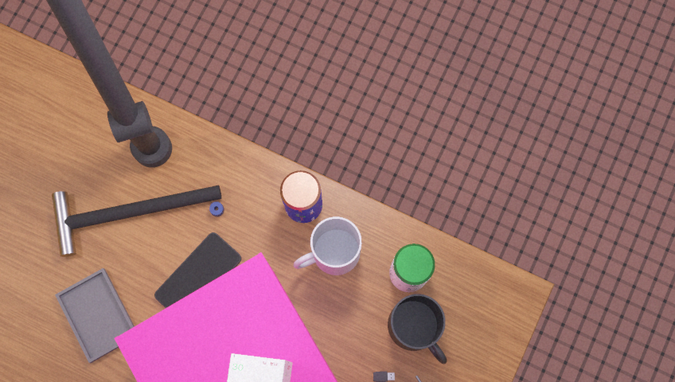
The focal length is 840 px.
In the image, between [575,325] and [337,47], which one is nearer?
[575,325]

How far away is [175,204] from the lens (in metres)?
1.45

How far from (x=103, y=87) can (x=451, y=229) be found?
1296 mm

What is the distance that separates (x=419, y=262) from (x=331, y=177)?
3.420ft

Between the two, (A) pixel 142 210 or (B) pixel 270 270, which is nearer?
(B) pixel 270 270

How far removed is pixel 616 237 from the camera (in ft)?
7.56

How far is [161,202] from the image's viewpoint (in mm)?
1446

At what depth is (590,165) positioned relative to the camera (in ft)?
7.71

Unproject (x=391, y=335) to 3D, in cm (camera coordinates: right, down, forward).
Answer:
(8.9, 23.9, 139.0)

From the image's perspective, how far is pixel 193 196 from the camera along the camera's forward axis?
1.45 m

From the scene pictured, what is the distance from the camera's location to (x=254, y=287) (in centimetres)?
120.9

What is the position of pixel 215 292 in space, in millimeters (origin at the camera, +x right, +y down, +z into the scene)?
(-176, 146, 1207)

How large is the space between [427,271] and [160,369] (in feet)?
1.42

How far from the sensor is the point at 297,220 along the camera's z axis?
1.45m

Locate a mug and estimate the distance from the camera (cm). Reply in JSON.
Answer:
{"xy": [333, 247], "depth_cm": 144.9}

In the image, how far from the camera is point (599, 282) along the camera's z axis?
7.473 ft

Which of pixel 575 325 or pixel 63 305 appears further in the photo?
pixel 575 325

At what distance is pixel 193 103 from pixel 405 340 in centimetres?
121.9
